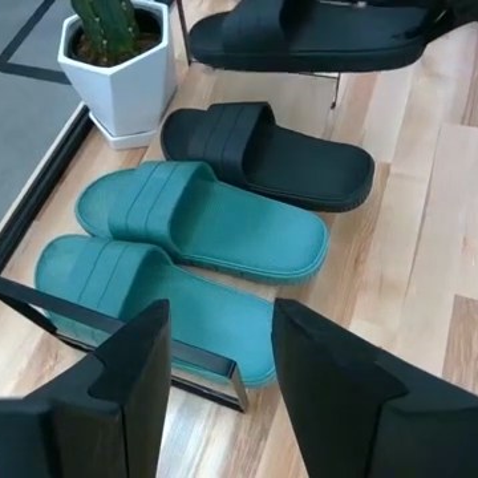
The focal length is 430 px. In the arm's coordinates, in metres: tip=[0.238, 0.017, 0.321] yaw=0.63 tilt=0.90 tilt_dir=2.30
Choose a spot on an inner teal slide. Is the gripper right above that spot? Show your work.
Inner teal slide: pixel (225, 230)
Where the gripper would land: (244, 452)
Gap right in the image ~ -0.004 m
Gap up in the image ~ 0.193 m
Image right, in the arm's axes = (cos(yaw), sin(yaw)) = (cos(0.63), sin(0.63)) = (0.808, 0.589)
Image up, in the arm's axes = (-sin(yaw), cos(yaw)) = (-0.589, 0.808)
Move = gap right * image right + gap up * image up = -0.004 * (0.808, 0.589) + 0.193 * (-0.589, 0.808) = (-0.117, 0.154) m
Goal = tip + move = (0.238, 0.017) + (-0.117, 0.154) = (0.121, 0.171) m
Distance to move = sqrt((-0.117)**2 + 0.154**2) = 0.193 m
Lined up (within 0.02 m)? 0.193 >= 0.02, so no
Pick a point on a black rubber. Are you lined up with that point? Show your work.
Black rubber: pixel (278, 35)
Where the gripper would land: (244, 452)
Gap right in the image ~ 0.061 m
Gap up in the image ~ 0.349 m
Image right, in the arm's axes = (cos(yaw), sin(yaw)) = (cos(0.63), sin(0.63)) = (0.808, 0.589)
Image up, in the arm's axes = (-sin(yaw), cos(yaw)) = (-0.589, 0.808)
Move = gap right * image right + gap up * image up = 0.061 * (0.808, 0.589) + 0.349 * (-0.589, 0.808) = (-0.156, 0.318) m
Goal = tip + move = (0.238, 0.017) + (-0.156, 0.318) = (0.082, 0.335) m
Distance to move = sqrt((-0.156)**2 + 0.318**2) = 0.354 m
Lined up (within 0.02 m)? 0.354 >= 0.02, so no
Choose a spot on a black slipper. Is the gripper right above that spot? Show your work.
Black slipper: pixel (310, 171)
Where the gripper would land: (244, 452)
Gap right in the image ~ 0.087 m
Gap up in the image ~ 0.251 m
Image right, in the arm's axes = (cos(yaw), sin(yaw)) = (cos(0.63), sin(0.63)) = (0.808, 0.589)
Image up, in the arm's axes = (-sin(yaw), cos(yaw)) = (-0.589, 0.808)
Move = gap right * image right + gap up * image up = 0.087 * (0.808, 0.589) + 0.251 * (-0.589, 0.808) = (-0.078, 0.254) m
Goal = tip + move = (0.238, 0.017) + (-0.078, 0.254) = (0.160, 0.271) m
Distance to move = sqrt((-0.078)**2 + 0.254**2) = 0.266 m
Lined up (within 0.02 m)? 0.266 >= 0.02, so no
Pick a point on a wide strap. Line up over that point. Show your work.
Wide strap: pixel (148, 203)
Where the gripper would land: (244, 452)
Gap right in the image ~ -0.081 m
Gap up in the image ~ 0.226 m
Image right, in the arm's axes = (cos(yaw), sin(yaw)) = (cos(0.63), sin(0.63)) = (0.808, 0.589)
Image up, in the arm's axes = (-sin(yaw), cos(yaw)) = (-0.589, 0.808)
Move = gap right * image right + gap up * image up = -0.081 * (0.808, 0.589) + 0.226 * (-0.589, 0.808) = (-0.199, 0.135) m
Goal = tip + move = (0.238, 0.017) + (-0.199, 0.135) = (0.039, 0.152) m
Distance to move = sqrt((-0.199)**2 + 0.135**2) = 0.240 m
Lined up to begin with (within 0.02 m)? 0.240 >= 0.02, so no
